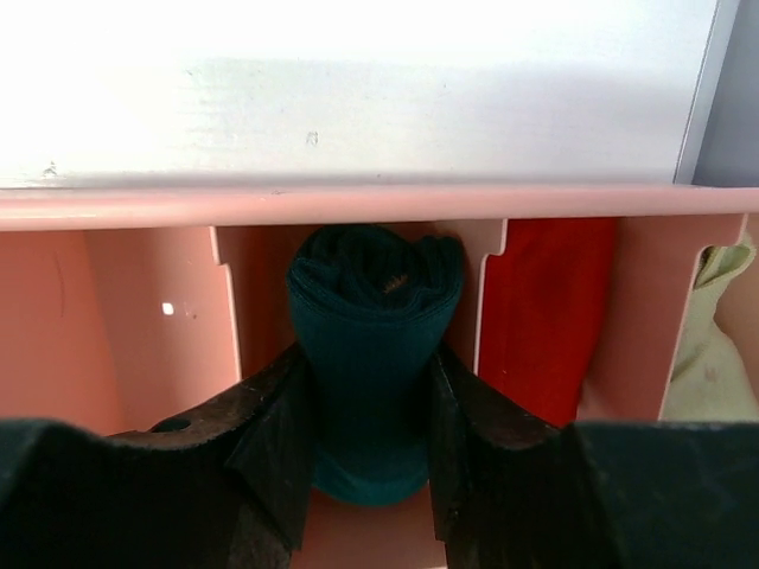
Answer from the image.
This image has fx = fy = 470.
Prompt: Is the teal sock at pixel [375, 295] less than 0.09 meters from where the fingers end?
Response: yes

